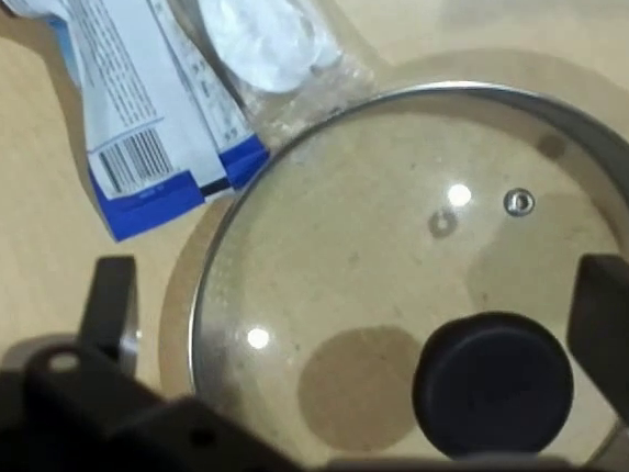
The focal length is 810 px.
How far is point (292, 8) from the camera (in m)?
0.318
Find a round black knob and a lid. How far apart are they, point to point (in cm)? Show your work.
Round black knob: at (494, 378), depth ≈ 26.7 cm
Lid: at (411, 226), depth ≈ 34.3 cm
Difference in the image plane ≈ 4.9 cm
Depth difference = 34.3 - 26.7 = 7.6 cm
Distance = √(difference in the image plane² + depth difference²) = √(4.9² + 7.6²) = 9.0 cm
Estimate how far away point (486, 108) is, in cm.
33.6
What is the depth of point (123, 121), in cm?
31.8
